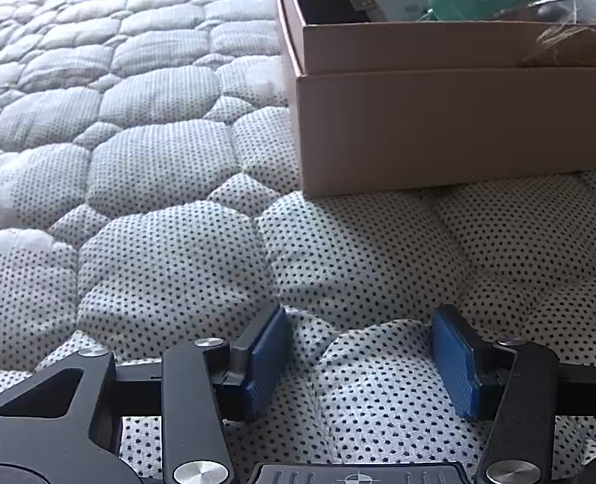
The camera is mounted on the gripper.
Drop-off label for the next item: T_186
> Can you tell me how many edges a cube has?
A cube has twelve edges.
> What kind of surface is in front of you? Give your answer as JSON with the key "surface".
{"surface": "quilted, padded fabric with dark dots"}
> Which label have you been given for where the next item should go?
T_186
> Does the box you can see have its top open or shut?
Open at the top
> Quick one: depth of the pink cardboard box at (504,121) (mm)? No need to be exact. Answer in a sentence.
That's 187mm.
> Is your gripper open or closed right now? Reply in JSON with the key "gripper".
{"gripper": "open"}
